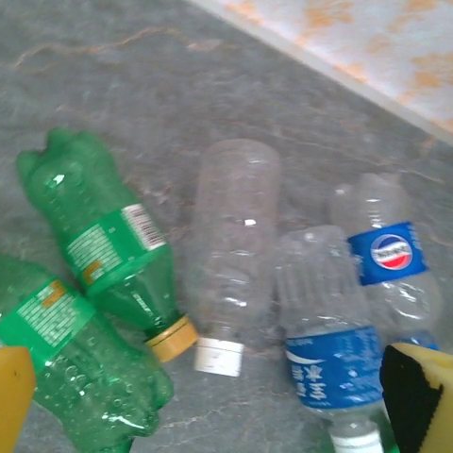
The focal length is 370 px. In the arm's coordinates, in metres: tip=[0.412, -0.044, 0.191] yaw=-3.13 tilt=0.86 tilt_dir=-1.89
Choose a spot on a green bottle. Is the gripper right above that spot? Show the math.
Green bottle: pixel (106, 391)
Where the gripper would land: (129, 362)
Offset right in the image ≈ -0.012 m
Offset up in the image ≈ -0.014 m
Image right, in the arm's axes = (cos(yaw), sin(yaw)) = (cos(-3.13), sin(-3.13)) = (-1.000, -0.012)
Image up, in the arm's axes = (-sin(yaw), cos(yaw)) = (0.012, -1.000)
Move = offset right × image right + offset up × image up = -0.012 × (-1.000, -0.012) + (-0.014) × (0.012, -1.000) = (0.012, 0.014) m
Target = tip + move = (0.412, -0.044) + (0.012, 0.014) = (0.424, -0.030) m
Length of the move = √(0.012² + 0.014²) = 0.018 m
Lined up (within 0.02 m)? 0.018 < 0.02, so yes
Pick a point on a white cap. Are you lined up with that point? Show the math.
White cap: pixel (217, 356)
Where the gripper would land: (129, 362)
Offset right in the image ≈ 0.056 m
Offset up in the image ≈ 0.003 m
Image right, in the arm's axes = (cos(yaw), sin(yaw)) = (cos(-3.13), sin(-3.13)) = (-1.000, -0.012)
Image up, in the arm's axes = (-sin(yaw), cos(yaw)) = (0.012, -1.000)
Move = offset right × image right + offset up × image up = 0.056 × (-1.000, -0.012) + 0.003 × (0.012, -1.000) = (-0.056, -0.004) m
Target = tip + move = (0.412, -0.044) + (-0.056, -0.004) = (0.356, -0.048) m
Length of the move = √((-0.056)² + (-0.004)²) = 0.056 m
Lined up (within 0.02 m)? 0.056 ≥ 0.02, so no
